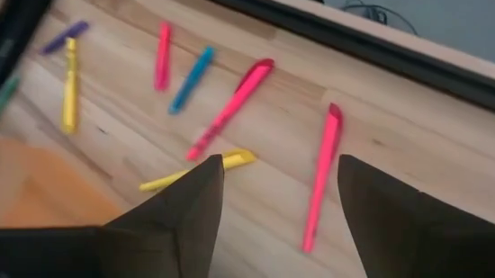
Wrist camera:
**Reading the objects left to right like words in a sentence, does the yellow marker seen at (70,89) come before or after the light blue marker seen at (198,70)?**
before

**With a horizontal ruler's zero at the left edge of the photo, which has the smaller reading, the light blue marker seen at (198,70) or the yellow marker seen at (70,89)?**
the yellow marker

